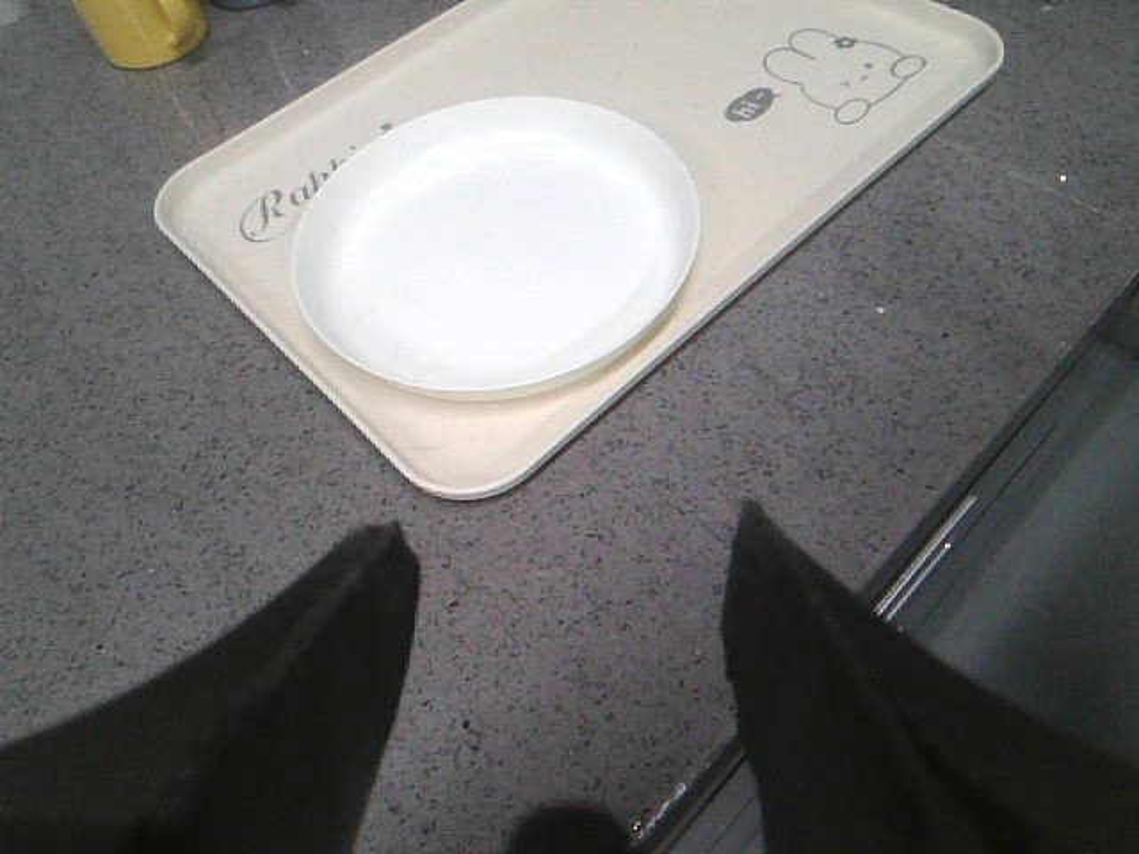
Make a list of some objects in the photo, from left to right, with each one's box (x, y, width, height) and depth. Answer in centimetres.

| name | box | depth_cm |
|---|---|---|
| cream tray | [155, 0, 847, 500] | 44.4 |
| white plate | [292, 96, 407, 303] | 40.8 |

